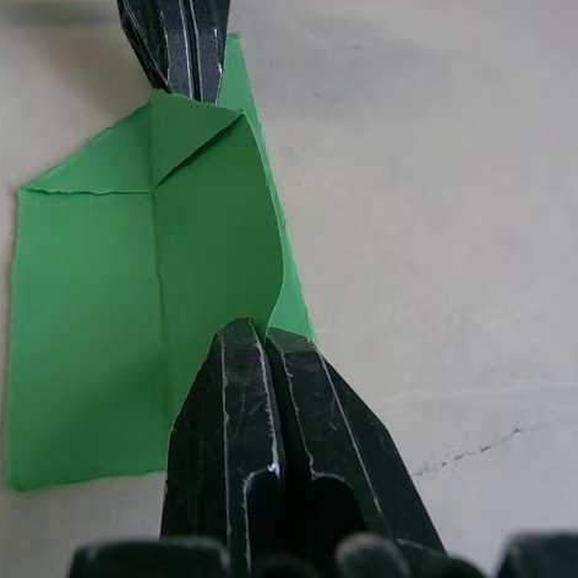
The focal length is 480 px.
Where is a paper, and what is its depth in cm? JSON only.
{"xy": [151, 238], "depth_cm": 13.1}
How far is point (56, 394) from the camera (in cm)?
10.6
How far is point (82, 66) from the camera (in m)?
0.157
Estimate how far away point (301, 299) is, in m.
0.126
